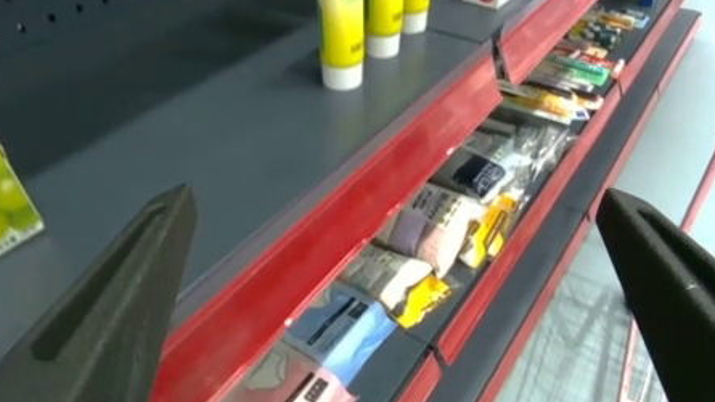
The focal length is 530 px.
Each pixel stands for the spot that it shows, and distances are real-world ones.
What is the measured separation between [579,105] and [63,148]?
3.513 feet

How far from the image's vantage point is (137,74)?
15.90 inches

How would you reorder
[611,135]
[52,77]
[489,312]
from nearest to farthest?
1. [52,77]
2. [489,312]
3. [611,135]

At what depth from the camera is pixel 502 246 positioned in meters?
0.845

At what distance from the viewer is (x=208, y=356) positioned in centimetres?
23.8

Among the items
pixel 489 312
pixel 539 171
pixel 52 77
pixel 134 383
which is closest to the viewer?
pixel 134 383

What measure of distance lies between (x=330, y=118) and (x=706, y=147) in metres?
2.103

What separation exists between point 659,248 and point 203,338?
0.191m

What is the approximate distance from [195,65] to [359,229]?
7.91 inches

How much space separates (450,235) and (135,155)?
1.775 feet

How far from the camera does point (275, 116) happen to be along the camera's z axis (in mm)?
344

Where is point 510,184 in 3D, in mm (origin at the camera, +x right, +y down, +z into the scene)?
(246, -26, 851)

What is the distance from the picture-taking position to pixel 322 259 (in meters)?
0.289

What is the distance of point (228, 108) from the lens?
0.357m

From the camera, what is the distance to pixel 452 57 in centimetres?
40.6

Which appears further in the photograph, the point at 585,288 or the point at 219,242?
the point at 585,288

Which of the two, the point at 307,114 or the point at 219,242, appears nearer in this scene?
the point at 219,242

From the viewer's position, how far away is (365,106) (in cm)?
34.8

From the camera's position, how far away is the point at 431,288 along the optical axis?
77.2 cm

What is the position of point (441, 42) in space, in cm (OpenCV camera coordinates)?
(6.7, -12.5, 42.5)

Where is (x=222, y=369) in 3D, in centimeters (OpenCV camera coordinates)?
(-6.3, 7.9, 24.4)

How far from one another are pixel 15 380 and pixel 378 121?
10.98 inches

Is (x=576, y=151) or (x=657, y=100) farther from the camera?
(x=657, y=100)
